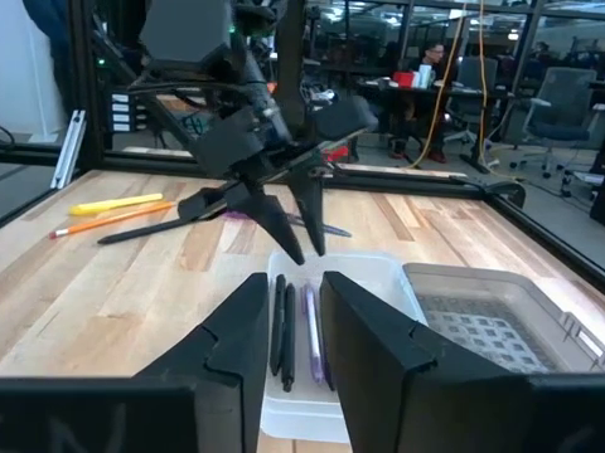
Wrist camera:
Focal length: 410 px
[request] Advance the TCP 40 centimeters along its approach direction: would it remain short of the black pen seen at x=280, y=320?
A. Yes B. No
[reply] B
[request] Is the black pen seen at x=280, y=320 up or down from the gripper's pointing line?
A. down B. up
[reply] A
